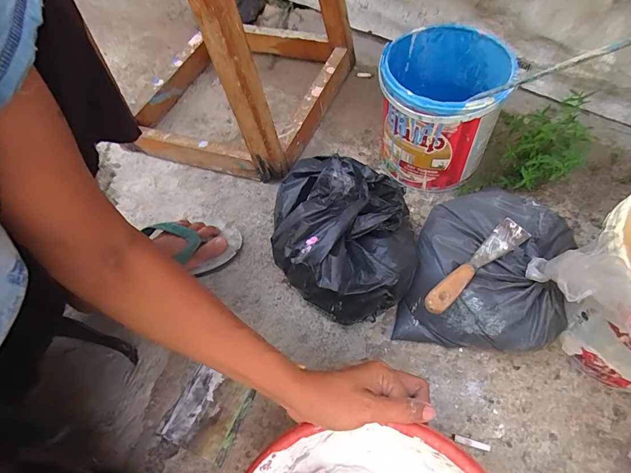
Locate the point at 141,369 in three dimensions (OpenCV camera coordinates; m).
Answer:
(-0.235, 0.182, 0.532)

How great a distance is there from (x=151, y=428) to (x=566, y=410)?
0.52 meters

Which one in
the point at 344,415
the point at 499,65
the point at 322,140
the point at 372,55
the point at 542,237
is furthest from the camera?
the point at 372,55

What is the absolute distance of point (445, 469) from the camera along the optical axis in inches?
14.14

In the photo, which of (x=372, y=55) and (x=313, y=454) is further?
(x=372, y=55)

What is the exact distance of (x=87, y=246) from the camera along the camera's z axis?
0.32 meters

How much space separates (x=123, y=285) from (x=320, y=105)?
0.51m

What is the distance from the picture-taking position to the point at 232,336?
346 millimetres

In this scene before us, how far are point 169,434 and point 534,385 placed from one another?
18.24 inches

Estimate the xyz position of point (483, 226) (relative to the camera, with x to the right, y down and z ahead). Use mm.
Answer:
(227, -14, 485)

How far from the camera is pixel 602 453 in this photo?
0.40m

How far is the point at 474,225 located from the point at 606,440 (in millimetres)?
294

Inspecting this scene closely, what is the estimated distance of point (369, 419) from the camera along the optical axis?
30.5 centimetres

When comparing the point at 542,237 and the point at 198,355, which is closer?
the point at 198,355

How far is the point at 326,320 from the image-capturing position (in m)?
0.53

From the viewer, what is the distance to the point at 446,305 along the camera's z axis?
1.416ft

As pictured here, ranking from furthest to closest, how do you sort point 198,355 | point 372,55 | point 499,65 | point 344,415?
point 372,55
point 499,65
point 198,355
point 344,415

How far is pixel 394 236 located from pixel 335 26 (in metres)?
0.48

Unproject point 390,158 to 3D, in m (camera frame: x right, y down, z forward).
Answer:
(0.129, -0.133, 0.627)

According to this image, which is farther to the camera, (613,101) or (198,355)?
(613,101)

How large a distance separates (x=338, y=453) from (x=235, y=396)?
16.3 centimetres

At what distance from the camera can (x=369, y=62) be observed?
0.82 meters

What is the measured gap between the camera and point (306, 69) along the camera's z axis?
87.3 cm
